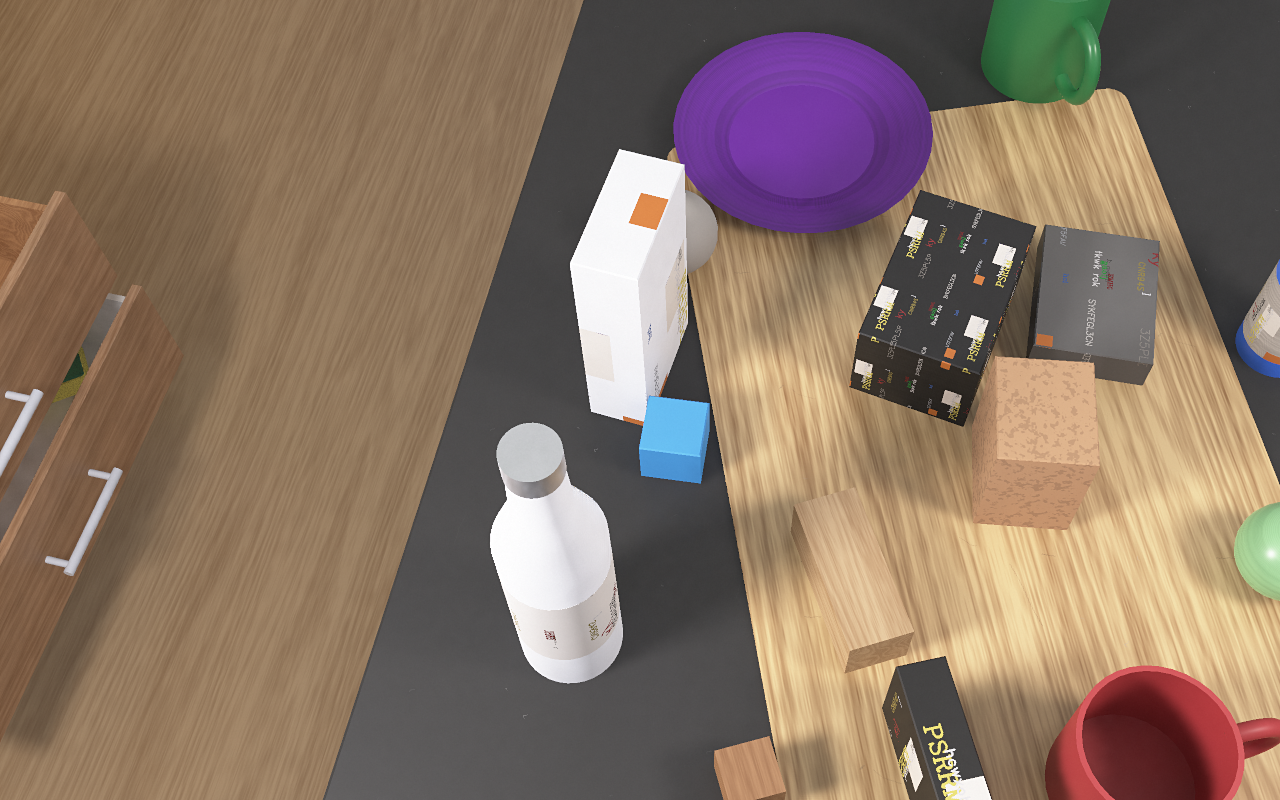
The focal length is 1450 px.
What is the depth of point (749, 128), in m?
1.024
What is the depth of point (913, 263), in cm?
88.8
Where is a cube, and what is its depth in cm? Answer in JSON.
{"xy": [674, 439], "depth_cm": 86.9}
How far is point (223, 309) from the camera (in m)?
2.027
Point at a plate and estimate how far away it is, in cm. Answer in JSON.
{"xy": [803, 132], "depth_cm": 102.1}
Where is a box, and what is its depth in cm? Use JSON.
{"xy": [940, 307], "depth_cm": 87.2}
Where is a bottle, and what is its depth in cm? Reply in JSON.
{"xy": [554, 560], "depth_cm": 70.2}
